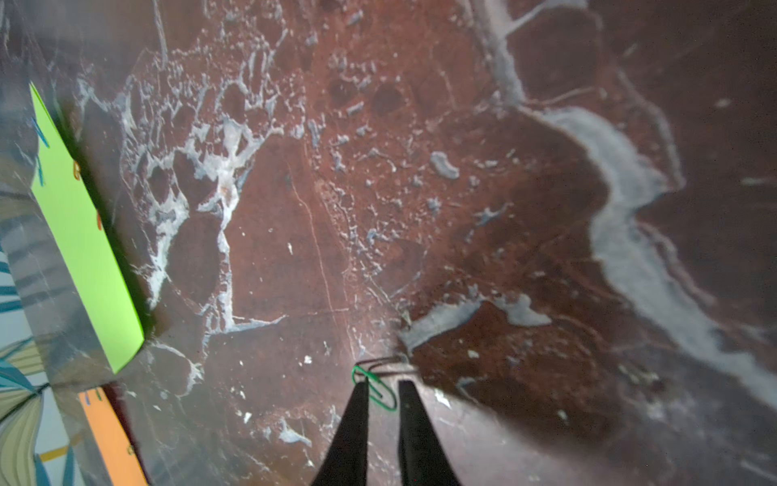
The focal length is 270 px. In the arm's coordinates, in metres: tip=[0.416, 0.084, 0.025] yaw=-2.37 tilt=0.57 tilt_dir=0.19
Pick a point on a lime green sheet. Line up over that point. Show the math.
Lime green sheet: pixel (85, 243)
Spot straight below the gripper: (398, 374)
Error right in the image ≈ -0.311 m
Error up in the image ≈ 0.020 m
Image right, in the arm's axes = (cos(yaw), sin(yaw)) = (cos(-2.37), sin(-2.37)) = (-0.717, -0.697)
Image up, in the arm's axes = (-sin(yaw), cos(yaw)) = (0.697, -0.717)
Move = error right × image right + error up × image up = -0.311 × (-0.717, -0.697) + 0.020 × (0.697, -0.717) = (0.237, 0.202) m
Target = tip + move = (0.416, 0.084) + (0.237, 0.202) = (0.653, 0.286) m
Length of the move = √(0.237² + 0.202²) = 0.311 m
Lined up to begin with (within 0.02 m)? 0.311 ≥ 0.02, so no
